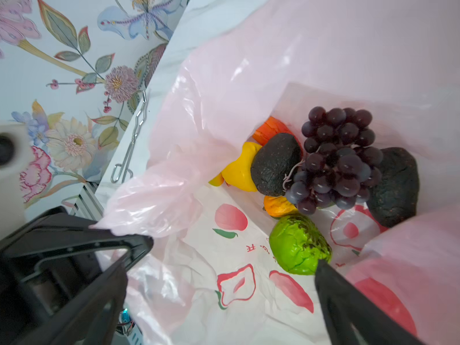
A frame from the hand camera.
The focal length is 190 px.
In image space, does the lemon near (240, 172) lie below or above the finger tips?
Above
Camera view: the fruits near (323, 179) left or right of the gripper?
Right
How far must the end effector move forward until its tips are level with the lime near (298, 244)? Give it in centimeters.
10.5 cm
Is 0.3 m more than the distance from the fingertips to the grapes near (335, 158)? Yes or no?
Yes
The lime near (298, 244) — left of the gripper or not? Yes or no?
No
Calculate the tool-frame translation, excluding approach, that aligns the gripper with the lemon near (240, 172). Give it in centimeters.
Right by 2.6 cm and down by 4.2 cm
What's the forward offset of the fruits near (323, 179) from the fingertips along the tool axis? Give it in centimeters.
10.1 cm
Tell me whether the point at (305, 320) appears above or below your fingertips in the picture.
Below
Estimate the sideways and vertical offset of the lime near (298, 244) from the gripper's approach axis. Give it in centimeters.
Right by 9.2 cm and down by 9.3 cm
